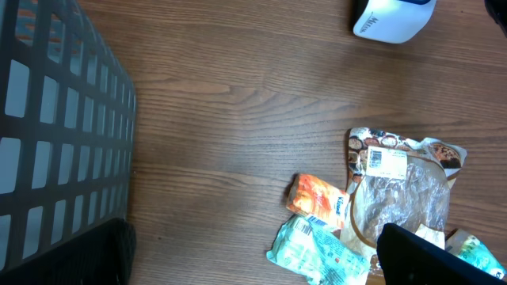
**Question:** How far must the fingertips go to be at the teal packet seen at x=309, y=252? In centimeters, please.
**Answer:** 27.4

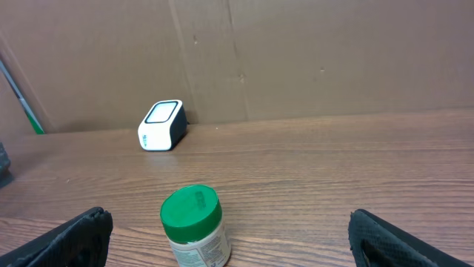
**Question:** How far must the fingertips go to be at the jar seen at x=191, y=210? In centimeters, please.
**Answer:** 17.5

